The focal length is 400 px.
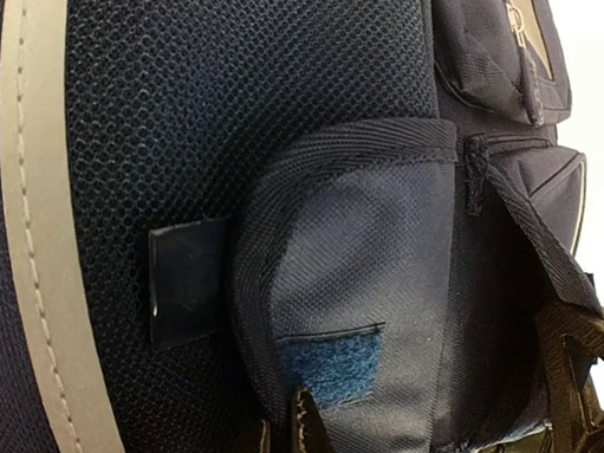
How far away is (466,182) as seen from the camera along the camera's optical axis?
14.4 cm

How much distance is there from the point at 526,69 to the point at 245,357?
177 millimetres

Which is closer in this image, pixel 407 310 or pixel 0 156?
pixel 0 156

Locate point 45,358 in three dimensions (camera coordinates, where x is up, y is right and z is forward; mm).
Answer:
(-28, -52, 68)

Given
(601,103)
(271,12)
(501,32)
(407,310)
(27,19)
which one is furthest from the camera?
(601,103)

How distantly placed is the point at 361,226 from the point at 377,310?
0.96 inches

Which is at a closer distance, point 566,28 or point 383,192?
point 383,192

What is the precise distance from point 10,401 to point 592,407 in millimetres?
182

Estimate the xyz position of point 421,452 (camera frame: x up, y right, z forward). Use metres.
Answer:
(-0.085, 0.045, 0.131)

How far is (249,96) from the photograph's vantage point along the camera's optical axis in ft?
0.273

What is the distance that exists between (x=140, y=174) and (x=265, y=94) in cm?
3.3

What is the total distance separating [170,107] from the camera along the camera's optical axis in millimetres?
74

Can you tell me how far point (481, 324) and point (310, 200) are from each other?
0.360 ft

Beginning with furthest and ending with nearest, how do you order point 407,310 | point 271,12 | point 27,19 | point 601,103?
point 601,103, point 407,310, point 271,12, point 27,19

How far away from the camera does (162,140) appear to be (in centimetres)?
7.4

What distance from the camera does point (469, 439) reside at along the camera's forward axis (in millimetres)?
160

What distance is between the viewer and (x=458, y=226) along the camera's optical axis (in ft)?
0.469

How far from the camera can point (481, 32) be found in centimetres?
13.8

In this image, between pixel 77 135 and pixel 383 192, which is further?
pixel 383 192

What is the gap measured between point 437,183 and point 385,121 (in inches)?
1.13

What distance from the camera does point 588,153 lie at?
0.479m

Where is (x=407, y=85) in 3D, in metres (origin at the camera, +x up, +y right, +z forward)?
(0.040, 0.030, 0.108)

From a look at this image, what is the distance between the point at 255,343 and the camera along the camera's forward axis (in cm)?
8.6
